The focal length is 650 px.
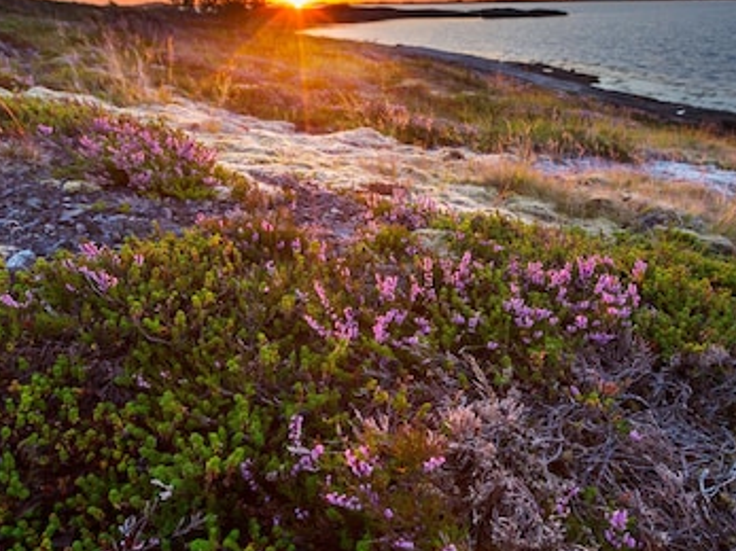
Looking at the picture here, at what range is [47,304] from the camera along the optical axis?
4.32 m

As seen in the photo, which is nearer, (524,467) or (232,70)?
(524,467)

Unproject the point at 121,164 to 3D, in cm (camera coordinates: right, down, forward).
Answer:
(-258, -117, 688)

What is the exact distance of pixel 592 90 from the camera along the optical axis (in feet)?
187

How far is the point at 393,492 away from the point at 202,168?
17.0 ft

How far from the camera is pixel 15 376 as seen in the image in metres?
3.76

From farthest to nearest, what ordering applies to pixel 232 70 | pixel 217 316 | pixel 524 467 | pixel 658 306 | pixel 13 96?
1. pixel 232 70
2. pixel 13 96
3. pixel 658 306
4. pixel 217 316
5. pixel 524 467

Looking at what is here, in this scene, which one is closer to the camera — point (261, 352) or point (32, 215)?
point (261, 352)

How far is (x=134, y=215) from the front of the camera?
6155 millimetres

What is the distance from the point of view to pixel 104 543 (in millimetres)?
2896

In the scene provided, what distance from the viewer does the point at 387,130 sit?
17959mm

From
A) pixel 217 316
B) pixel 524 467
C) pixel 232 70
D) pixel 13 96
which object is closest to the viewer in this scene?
pixel 524 467

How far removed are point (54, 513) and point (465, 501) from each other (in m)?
1.95

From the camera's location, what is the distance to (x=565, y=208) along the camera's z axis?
9.70 m

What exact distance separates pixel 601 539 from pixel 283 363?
1965 mm

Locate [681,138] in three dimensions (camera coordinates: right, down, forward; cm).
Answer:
(1626, -705, 3324)

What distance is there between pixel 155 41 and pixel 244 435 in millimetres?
34851

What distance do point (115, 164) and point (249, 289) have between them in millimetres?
3283

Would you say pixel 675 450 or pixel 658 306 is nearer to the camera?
pixel 675 450

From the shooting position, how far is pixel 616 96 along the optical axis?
180 feet

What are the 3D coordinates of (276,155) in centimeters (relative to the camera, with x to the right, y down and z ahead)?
(-145, -190, 1038)

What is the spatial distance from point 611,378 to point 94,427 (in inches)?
125

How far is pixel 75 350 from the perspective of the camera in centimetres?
393
